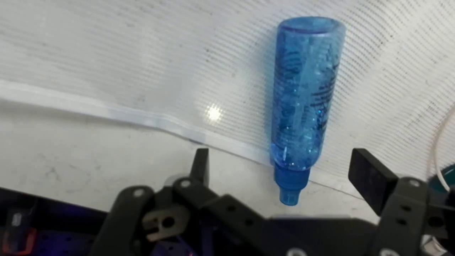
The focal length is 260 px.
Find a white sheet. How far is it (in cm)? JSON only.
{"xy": [149, 67], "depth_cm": 13.8}
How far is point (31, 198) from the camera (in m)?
0.255
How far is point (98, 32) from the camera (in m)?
0.125
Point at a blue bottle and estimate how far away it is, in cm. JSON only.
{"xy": [306, 96], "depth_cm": 13.0}
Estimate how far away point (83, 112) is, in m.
0.145
